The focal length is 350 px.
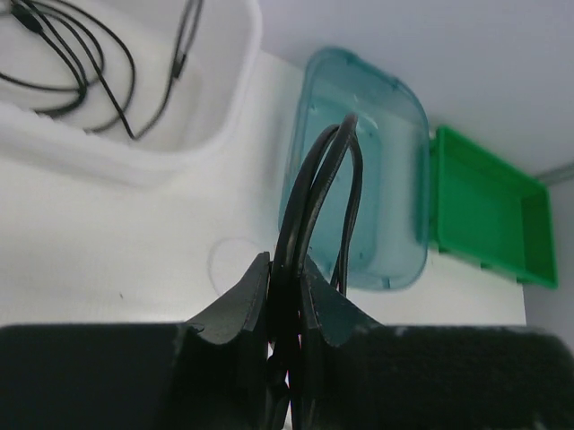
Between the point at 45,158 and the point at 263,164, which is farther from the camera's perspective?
the point at 263,164

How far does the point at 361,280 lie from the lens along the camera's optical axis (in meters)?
0.468

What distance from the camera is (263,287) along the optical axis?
0.104 meters

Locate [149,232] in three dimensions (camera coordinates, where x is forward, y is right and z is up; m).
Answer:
(0.442, -0.156, -0.008)

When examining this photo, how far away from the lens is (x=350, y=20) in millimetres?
507

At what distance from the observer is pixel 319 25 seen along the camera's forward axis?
524 mm

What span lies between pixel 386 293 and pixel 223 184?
322 mm

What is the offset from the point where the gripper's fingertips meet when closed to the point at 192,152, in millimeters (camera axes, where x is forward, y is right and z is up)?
(181, -75, 86)

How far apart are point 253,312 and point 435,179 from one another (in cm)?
64.1

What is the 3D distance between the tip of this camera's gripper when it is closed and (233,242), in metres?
0.343

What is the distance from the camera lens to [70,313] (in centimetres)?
38.6

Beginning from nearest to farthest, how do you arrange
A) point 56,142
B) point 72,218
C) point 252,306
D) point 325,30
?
point 252,306 → point 56,142 → point 72,218 → point 325,30

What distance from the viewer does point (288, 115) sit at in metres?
0.584

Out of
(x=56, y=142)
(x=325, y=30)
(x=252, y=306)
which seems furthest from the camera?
(x=325, y=30)

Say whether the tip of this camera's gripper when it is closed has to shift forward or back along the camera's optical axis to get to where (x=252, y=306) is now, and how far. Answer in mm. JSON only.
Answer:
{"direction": "back", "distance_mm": 61}

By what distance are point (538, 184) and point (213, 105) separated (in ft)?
2.621

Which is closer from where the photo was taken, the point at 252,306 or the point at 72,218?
the point at 252,306

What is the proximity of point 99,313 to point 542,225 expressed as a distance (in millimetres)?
925

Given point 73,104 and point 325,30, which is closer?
point 73,104

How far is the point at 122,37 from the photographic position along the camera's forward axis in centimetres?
47.7

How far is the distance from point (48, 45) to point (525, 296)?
1.000 metres

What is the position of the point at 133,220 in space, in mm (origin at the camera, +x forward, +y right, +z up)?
(437, -174, 7)

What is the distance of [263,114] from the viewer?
56.1cm

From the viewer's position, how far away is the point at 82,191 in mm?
420

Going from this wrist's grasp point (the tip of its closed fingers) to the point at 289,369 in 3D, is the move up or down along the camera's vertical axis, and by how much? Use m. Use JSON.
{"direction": "down", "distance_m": 0.026}

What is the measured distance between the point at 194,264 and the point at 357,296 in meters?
0.263

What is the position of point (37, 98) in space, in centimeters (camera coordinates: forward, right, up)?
(41.4, -27.7, 15.1)
